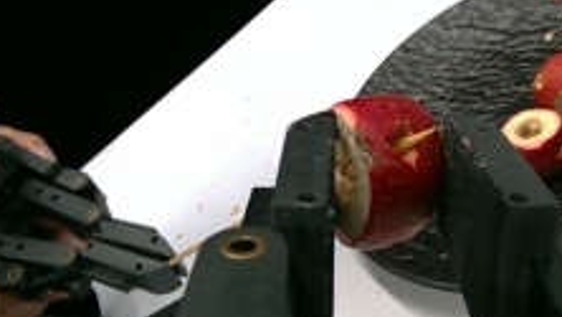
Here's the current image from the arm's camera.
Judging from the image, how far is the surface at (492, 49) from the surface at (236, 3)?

approx. 644 millimeters

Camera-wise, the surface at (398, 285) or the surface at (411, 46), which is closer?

the surface at (398, 285)

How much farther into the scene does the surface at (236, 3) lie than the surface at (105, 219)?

approx. 625 millimeters

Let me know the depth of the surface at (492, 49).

approx. 300 millimeters

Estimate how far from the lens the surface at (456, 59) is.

approx. 311 millimeters

